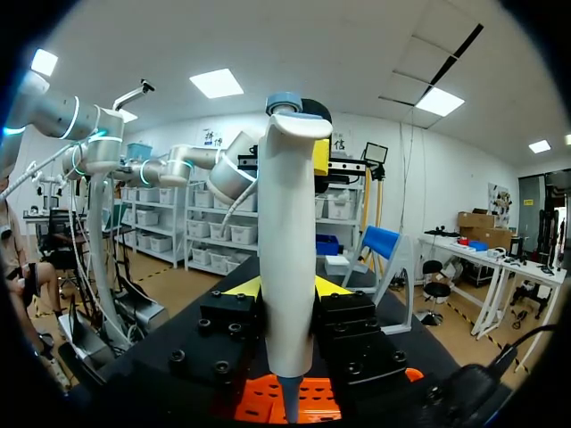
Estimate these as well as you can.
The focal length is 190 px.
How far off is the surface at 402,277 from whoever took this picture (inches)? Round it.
97 inches

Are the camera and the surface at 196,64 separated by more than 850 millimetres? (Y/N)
Y

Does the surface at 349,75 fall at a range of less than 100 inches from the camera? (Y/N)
Y

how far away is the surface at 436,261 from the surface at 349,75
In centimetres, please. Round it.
233 centimetres

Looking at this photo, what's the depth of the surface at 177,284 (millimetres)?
1909 millimetres

